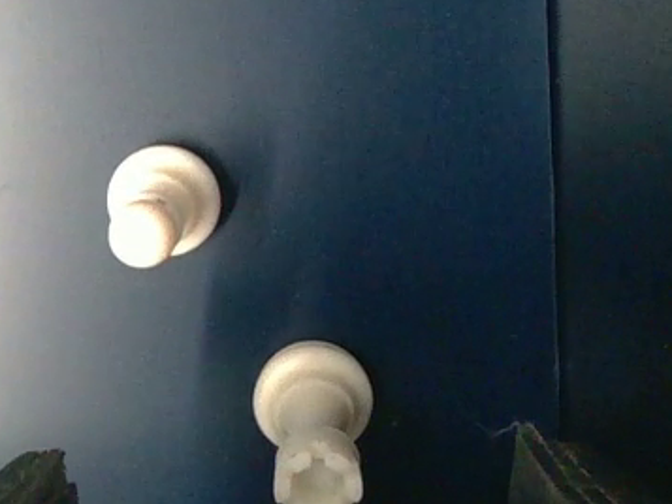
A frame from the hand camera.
The distance between the lens and pixel <343, 288> is 12.3 cm.
Relative to the camera, pixel <243, 145> sits at a depth of 11.6 cm.
The distance from the camera to pixel <281, 87> is 11.4 cm.
As far as I can tell, pixel <177, 12> is 11.0 cm from the camera.
The z-distance from the camera to pixel <194, 168> is 11.3 cm.
